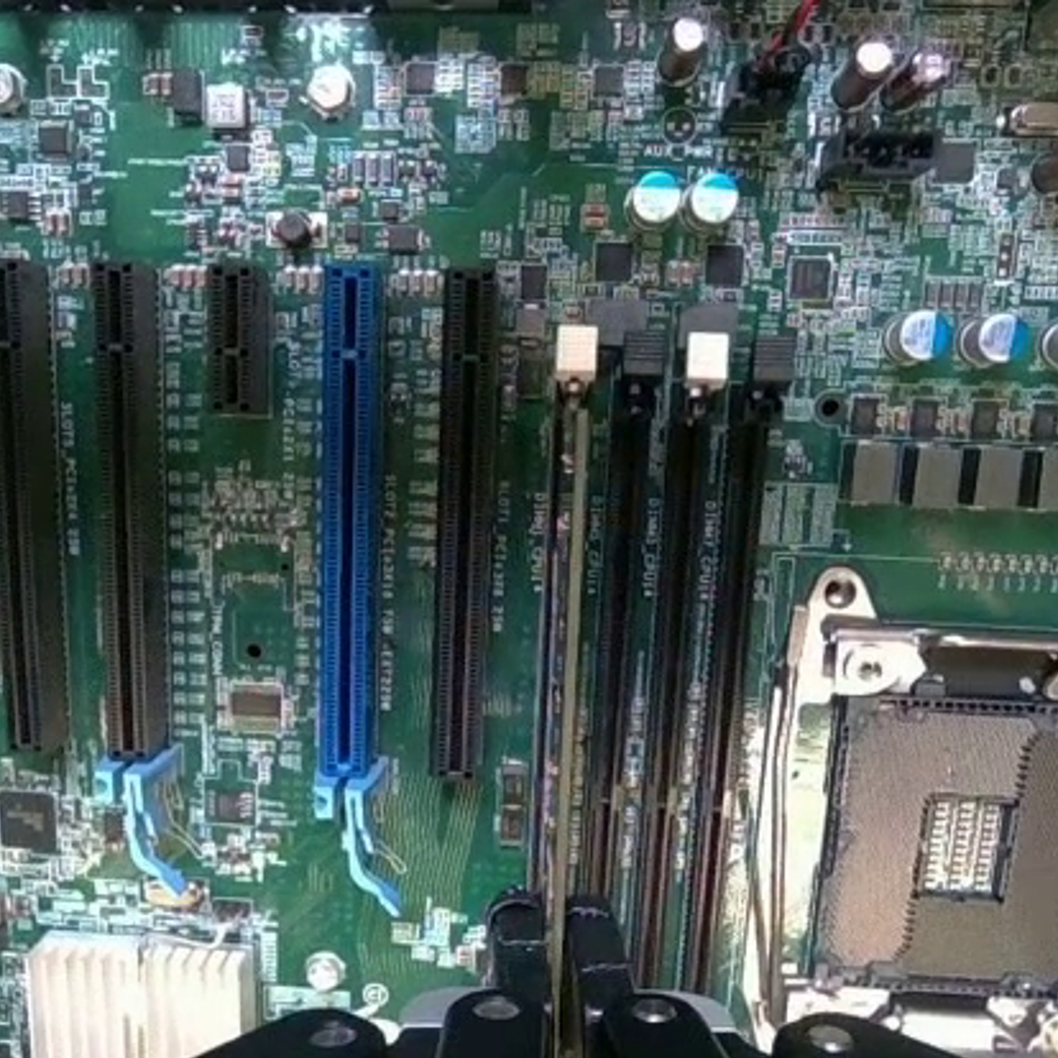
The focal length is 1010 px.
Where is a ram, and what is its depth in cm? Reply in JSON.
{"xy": [563, 640], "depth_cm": 18.4}
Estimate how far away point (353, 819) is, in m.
0.181
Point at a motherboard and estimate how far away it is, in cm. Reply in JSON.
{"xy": [256, 663], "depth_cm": 19.2}
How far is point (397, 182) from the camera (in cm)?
17.3
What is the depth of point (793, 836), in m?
0.188
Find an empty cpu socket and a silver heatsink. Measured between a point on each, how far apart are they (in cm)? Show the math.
Empty cpu socket: pixel (972, 819), depth ≈ 18.6 cm
Silver heatsink: pixel (141, 1010), depth ≈ 19.9 cm
Offset across the image ≈ 16.4 cm
Depth offset = 19.9 − 18.6 = 1.3 cm
Straight-line distance = √(offset across the image² + depth offset²) = √(16.4² + 1.3²) = 16.5 cm
